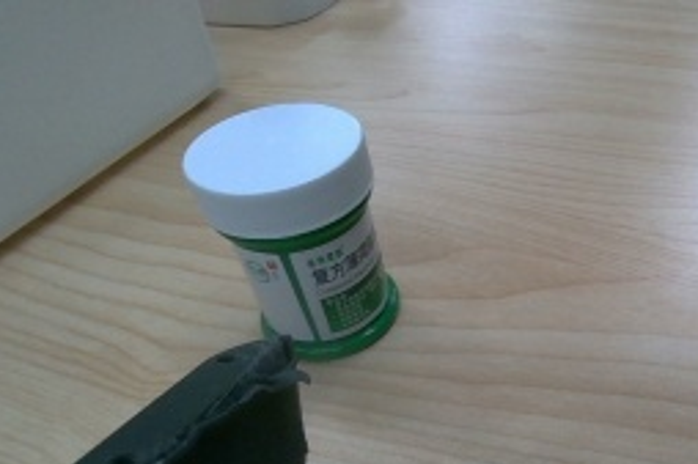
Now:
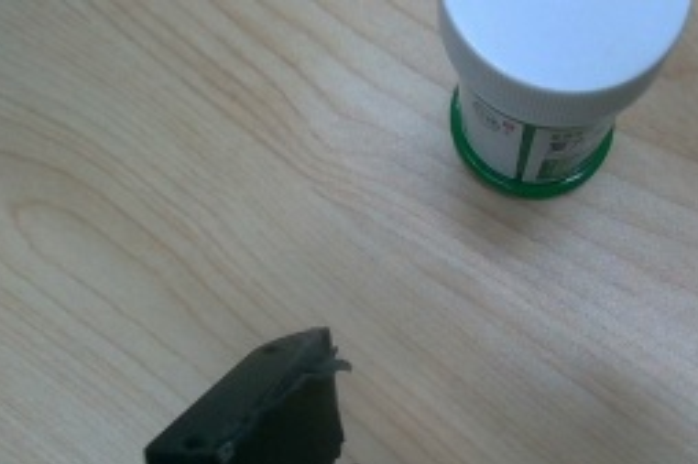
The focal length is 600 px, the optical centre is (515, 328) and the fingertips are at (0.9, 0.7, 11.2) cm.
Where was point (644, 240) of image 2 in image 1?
[447, 360]
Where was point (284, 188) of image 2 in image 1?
[111, 411]
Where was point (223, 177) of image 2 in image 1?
[54, 418]
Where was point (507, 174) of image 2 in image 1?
[307, 338]
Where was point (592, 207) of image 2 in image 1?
[396, 350]
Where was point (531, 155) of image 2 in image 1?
[308, 298]
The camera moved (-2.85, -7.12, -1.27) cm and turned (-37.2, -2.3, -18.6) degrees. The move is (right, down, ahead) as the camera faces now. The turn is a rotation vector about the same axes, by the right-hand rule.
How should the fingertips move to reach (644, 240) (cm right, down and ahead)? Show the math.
Same point in image 1: (447, 360)
Lens distortion: small
Corrected for the turn = (447, 360) rotated by (37.2, 2.3, 18.6) degrees = (526, -97)
Parallax in y = -97 - 240 = -337 px
Pixels from centre = -97 - 328 = -425 px
Depth = (focal length · move down - pixels from centre · move ahead) / parallax = (600 · (-7.12) - (-425) · (-1.27)) / (-337) = (-4272 - 539.75) / (-337) = -4811.75 / (-337) = 14.3 cm
Right of the camera = (x - centre x) · depth / focal length = (644 - 515) · 14.3 / 600 = 3.1 cm
Down from the camera = (y - centre y) · depth / focal length = (240 - 328) · 14.3 / 600 = -2.1 cm
Offset = (right, down, depth) - fingertips = (3.1, -2.1, 14.3) - (0.9, 0.7, 11.2) = (2.2, -2.8, 3.1) cm
Between the fingers? no
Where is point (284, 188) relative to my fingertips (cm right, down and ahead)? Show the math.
Same point in image 1: (111, 411)
Lens distortion: small
Corrected for the turn = (111, 411) rotated by (37.2, 2.3, 18.6) degrees = (128, -168)
Parallax in y = -168 - 188 = -356 px
Pixels from centre = -168 - 328 = -496 px
Depth = (focal length · move down - pixels from centre · move ahead) / parallax = (600 · (-7.12) - (-496) · (-1.27)) / (-356) = (-4272 - 629.92) / (-356) = -4901.92 / (-356) = 13.8 cm
Right of the camera = (x - centre x) · depth / focal length = (284 - 515) · 13.8 / 600 = -5.3 cm
Down from the camera = (y - centre y) · depth / focal length = (188 - 328) · 13.8 / 600 = -3.2 cm
Offset = (right, down, depth) - fingertips = (-5.3, -3.2, 13.8) - (0.9, 0.7, 11.2) = (-6.2, -3.9, 2.6) cm
Between the fingers? no
